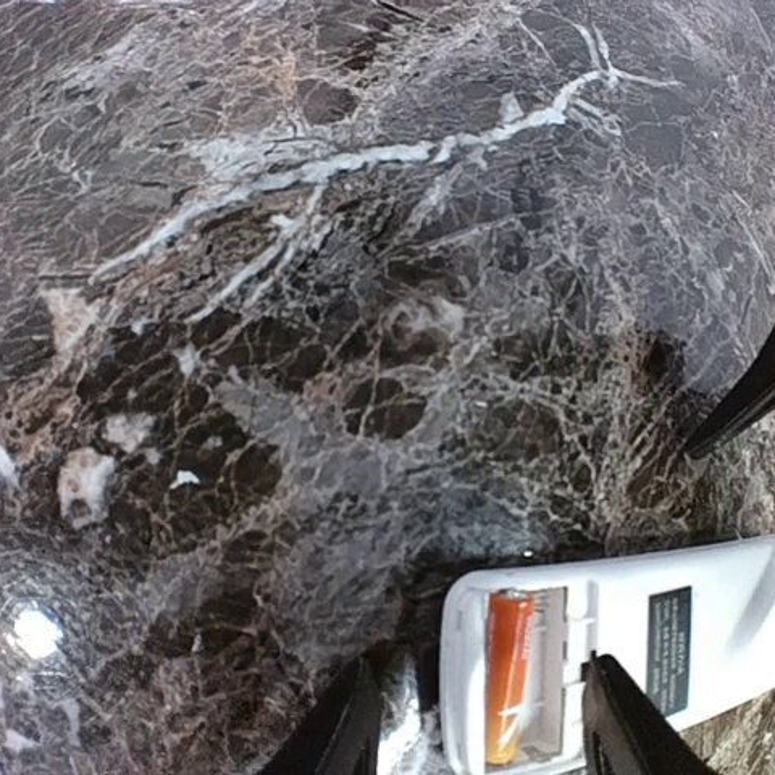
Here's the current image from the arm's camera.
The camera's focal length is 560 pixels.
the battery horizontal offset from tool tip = right by 0.7 centimeters
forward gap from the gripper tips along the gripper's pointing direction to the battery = 2.2 centimeters
